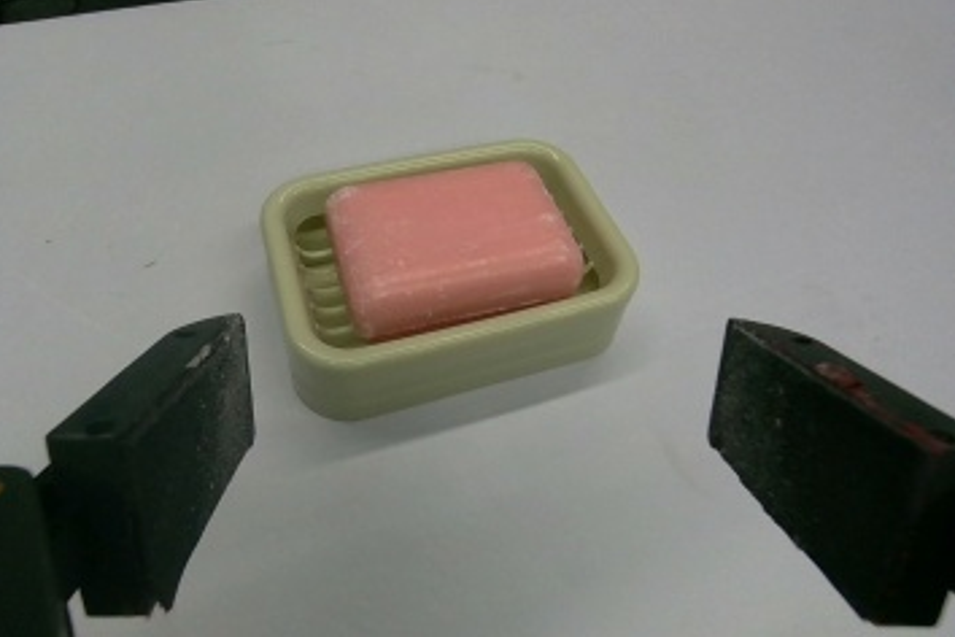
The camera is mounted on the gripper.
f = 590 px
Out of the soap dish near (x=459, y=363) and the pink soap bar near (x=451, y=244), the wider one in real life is the soap dish.
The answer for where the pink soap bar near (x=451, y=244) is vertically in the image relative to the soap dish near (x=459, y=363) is up.
